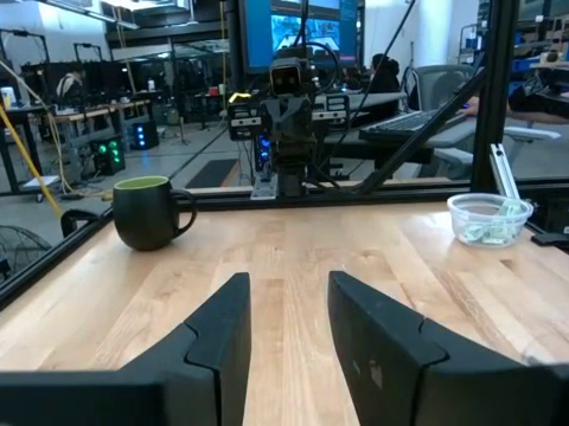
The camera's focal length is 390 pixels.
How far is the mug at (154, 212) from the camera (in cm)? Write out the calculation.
Physical size ≈ 11.5 cm
Edge pixels: (154, 176), (154, 249)
Apparent size = 249 − 176 = 73 px
Distance from the camera = focal length × physical size / apparent size = 390 × 11.5 / 73 = 61.4 cm
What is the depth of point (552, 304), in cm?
40.5
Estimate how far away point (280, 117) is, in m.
0.53
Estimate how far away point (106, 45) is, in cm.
509.4
